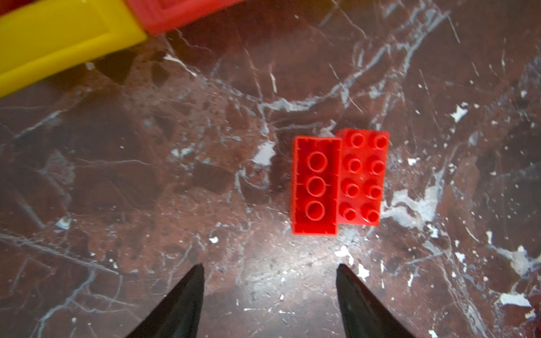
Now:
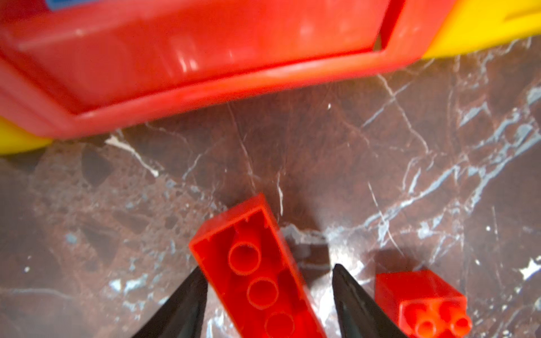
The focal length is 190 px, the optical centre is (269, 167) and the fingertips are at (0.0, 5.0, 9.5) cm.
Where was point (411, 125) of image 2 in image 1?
[351, 21]
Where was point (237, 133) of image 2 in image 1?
[241, 42]
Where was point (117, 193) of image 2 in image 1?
[172, 90]
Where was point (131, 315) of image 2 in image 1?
[185, 173]
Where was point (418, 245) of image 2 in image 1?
[371, 103]
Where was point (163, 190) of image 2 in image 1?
[200, 85]
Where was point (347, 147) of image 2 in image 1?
[311, 41]
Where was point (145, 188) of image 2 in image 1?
[189, 85]
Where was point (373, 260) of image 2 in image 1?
[342, 118]
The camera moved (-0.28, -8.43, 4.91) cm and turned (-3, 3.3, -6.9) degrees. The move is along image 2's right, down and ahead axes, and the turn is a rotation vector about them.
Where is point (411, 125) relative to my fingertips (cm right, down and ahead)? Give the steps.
In image 1: (351, 21)
Lens distortion: small, but non-square pixels can throw off triangulation
Depth by eye ≈ 9.3 cm
Right of the camera ≈ 7.0 cm
Down from the camera ≈ -1.9 cm
Offset = (right, down, depth) - fingertips = (7.0, -1.9, 9.3) - (0.0, 5.0, 9.5) = (7.0, -6.9, -0.2) cm
Between the fingers? no
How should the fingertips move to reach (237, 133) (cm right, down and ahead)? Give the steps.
In image 1: (241, 42)
Lens distortion: small, but non-square pixels can throw off triangulation
Depth by eye ≈ 9.0 cm
Right of the camera = (x - centre x) × depth / focal length = (237 - 269) × 9.0 / 190 = -1.5 cm
Down from the camera = (y - centre y) × depth / focal length = (133 - 167) × 9.0 / 190 = -1.6 cm
Offset = (right, down, depth) - fingertips = (-1.5, -1.6, 9.0) - (0.0, 5.0, 9.5) = (-1.5, -6.6, -0.5) cm
Between the fingers? no
